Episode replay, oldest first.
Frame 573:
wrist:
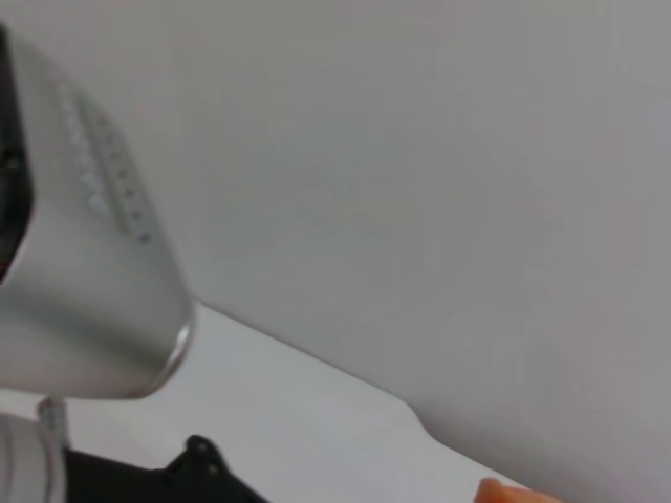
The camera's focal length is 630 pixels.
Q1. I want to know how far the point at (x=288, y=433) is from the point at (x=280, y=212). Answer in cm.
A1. 18.4

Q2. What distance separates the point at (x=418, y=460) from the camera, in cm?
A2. 49.9

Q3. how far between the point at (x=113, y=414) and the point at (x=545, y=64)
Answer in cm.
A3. 43.3

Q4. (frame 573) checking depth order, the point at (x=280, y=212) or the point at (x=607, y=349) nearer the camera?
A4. point at (x=607, y=349)

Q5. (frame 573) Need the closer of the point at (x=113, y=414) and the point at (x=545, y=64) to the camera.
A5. point at (x=545, y=64)

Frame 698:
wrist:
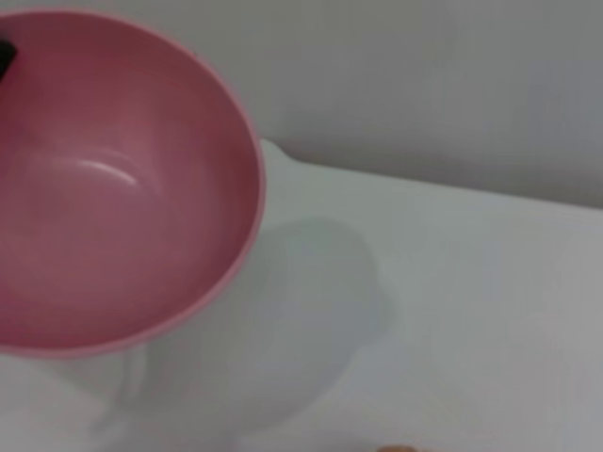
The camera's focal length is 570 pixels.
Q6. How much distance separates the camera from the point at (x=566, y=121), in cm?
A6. 36.7

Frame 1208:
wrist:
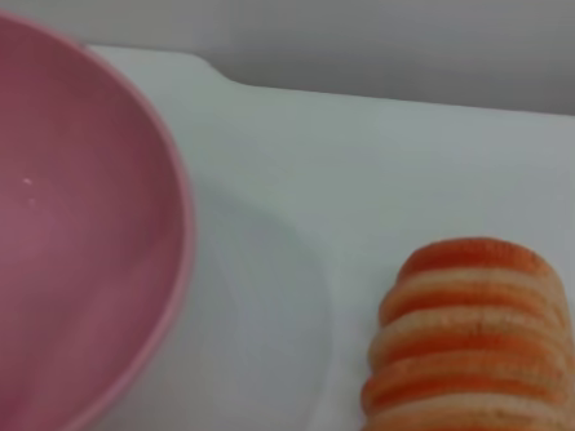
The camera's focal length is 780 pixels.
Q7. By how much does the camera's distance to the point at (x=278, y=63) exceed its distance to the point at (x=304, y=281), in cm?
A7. 10.4

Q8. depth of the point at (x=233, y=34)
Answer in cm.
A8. 44.1

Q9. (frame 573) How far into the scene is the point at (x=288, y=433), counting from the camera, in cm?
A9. 52.3

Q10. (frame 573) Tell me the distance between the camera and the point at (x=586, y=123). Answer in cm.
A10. 35.1

